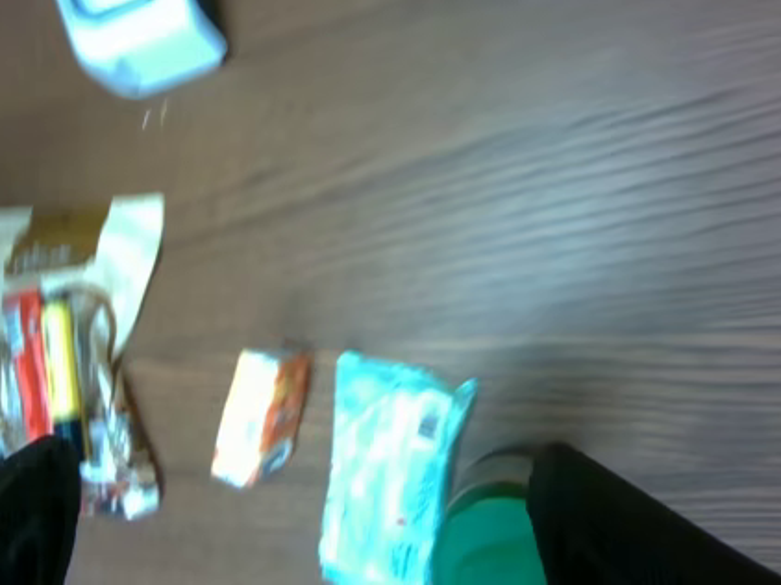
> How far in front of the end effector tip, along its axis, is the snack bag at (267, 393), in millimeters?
199
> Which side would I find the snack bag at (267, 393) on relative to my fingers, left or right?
left
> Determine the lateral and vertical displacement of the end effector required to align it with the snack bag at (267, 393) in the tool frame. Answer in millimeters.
25 left; 140 down
